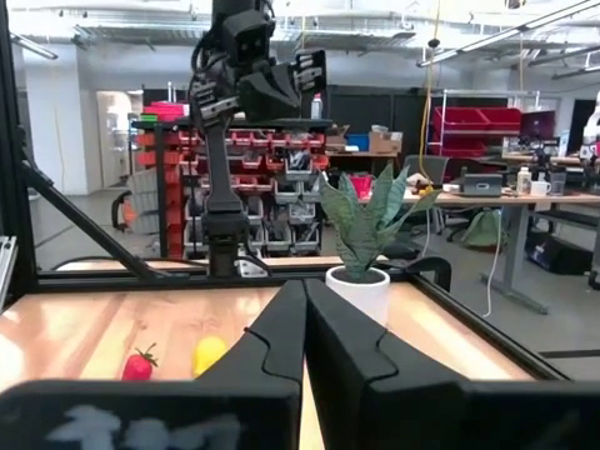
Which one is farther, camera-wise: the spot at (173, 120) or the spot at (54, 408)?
spot at (173, 120)
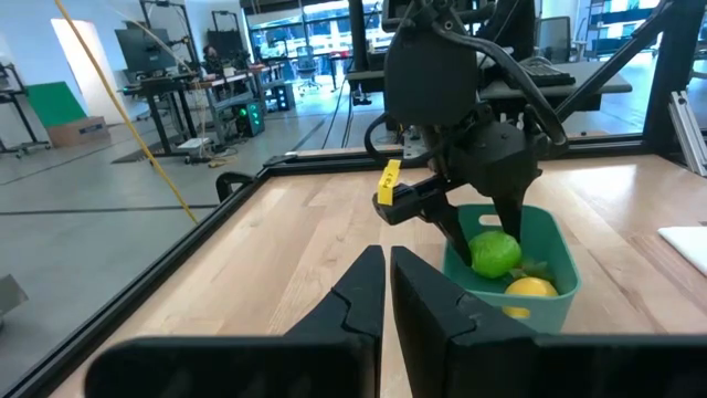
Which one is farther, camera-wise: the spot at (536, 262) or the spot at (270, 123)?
spot at (270, 123)
